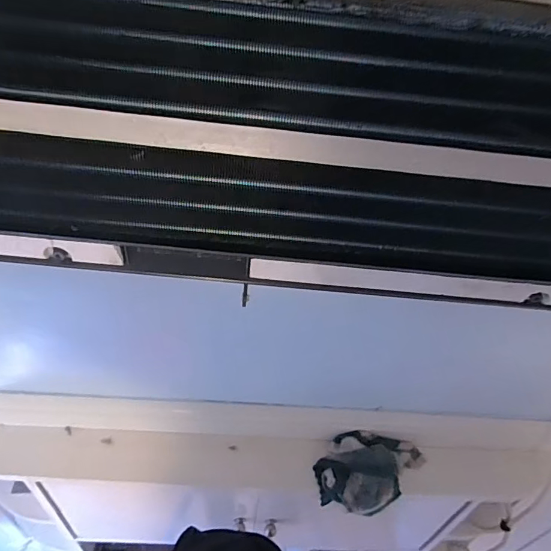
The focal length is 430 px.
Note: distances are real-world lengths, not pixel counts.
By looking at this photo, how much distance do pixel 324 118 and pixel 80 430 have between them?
0.713 meters

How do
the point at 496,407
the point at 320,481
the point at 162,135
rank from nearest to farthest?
the point at 162,135
the point at 320,481
the point at 496,407

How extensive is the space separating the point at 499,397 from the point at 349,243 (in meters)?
0.693

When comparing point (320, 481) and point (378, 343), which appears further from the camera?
point (378, 343)

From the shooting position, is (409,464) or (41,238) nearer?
(41,238)

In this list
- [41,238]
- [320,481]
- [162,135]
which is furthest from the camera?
[320,481]

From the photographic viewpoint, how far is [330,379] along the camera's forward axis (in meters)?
1.026

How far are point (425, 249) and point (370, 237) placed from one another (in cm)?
3.7

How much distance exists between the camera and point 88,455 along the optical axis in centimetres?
72.4

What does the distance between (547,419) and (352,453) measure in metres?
0.354

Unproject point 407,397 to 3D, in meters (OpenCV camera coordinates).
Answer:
(0.289, 0.266, 0.940)

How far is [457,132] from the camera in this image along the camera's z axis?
0.249m

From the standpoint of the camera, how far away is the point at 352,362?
1003mm

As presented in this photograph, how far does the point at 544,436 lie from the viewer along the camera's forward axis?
0.743 metres

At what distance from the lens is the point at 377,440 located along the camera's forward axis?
74.4cm

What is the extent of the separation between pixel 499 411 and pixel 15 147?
875mm

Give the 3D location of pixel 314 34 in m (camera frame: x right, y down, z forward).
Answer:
(0.023, -0.139, 0.247)

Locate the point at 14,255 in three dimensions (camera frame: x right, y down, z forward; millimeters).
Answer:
(-178, -13, 294)

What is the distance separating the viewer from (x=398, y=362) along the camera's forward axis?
0.939m

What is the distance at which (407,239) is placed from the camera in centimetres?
28.5

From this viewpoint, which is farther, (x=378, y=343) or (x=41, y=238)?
(x=378, y=343)

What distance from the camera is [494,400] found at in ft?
2.698

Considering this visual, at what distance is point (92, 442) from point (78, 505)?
38.0 cm
